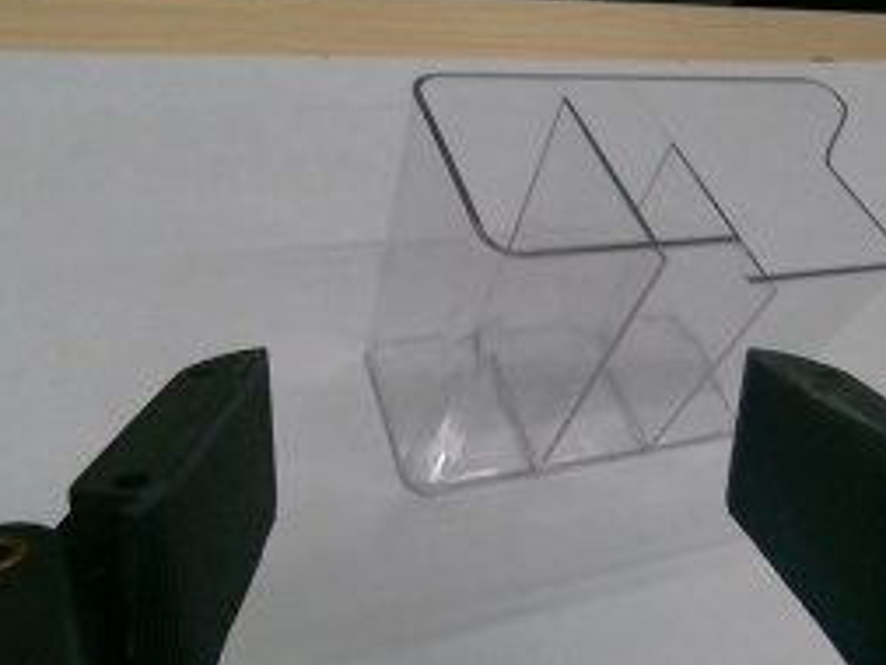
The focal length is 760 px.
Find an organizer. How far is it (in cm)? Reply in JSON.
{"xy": [632, 229], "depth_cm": 17.6}
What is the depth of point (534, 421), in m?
0.214
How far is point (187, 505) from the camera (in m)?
0.074
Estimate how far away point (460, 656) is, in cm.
20.6
